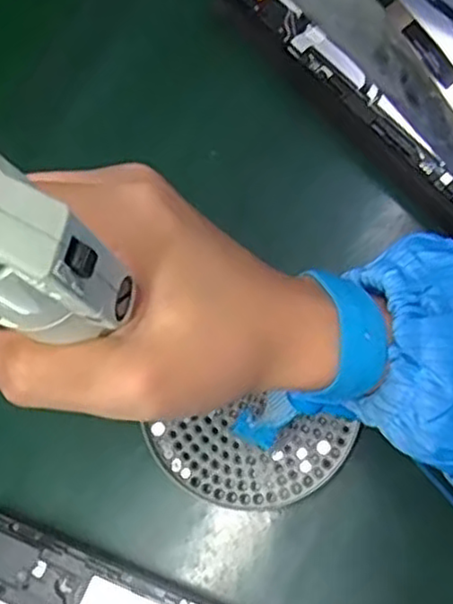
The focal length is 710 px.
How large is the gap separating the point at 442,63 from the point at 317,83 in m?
0.077

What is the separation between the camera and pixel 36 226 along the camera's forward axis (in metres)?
0.155

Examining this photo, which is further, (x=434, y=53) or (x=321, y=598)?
(x=434, y=53)

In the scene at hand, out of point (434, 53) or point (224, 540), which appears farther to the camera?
point (434, 53)

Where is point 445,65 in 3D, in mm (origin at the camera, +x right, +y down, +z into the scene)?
(130, -140, 415)

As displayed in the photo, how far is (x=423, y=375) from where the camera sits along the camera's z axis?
0.260m

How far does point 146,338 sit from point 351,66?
0.271 metres

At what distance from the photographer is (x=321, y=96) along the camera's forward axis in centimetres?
42.1

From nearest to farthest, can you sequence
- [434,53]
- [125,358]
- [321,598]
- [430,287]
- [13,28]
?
1. [125,358]
2. [430,287]
3. [321,598]
4. [434,53]
5. [13,28]

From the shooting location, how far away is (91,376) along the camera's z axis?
0.208 meters

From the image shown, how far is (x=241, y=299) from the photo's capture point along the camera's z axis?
236mm

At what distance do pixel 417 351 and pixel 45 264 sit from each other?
0.151 metres

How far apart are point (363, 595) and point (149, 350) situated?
22.4 cm

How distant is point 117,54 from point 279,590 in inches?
13.98

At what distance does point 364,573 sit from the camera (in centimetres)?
36.6

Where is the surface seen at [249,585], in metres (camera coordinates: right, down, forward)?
(0.012, 0.147, 0.366)

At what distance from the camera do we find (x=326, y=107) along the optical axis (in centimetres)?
42.4

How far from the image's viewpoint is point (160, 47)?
48.1 cm

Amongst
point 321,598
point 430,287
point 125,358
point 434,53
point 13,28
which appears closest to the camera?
point 125,358

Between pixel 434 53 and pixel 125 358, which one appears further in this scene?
pixel 434 53

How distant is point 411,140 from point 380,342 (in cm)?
17.8

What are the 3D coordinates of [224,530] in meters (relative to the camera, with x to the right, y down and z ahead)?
(0.000, 0.120, 0.373)

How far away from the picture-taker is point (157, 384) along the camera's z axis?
214 millimetres
